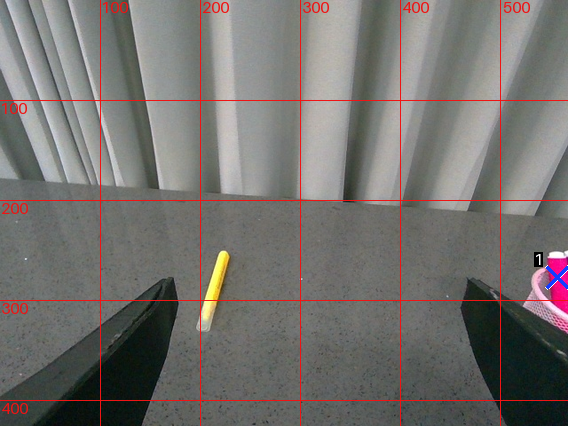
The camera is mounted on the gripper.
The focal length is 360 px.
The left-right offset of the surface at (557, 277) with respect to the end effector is 27.0 cm to the right.
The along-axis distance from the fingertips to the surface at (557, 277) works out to 20.1 cm.
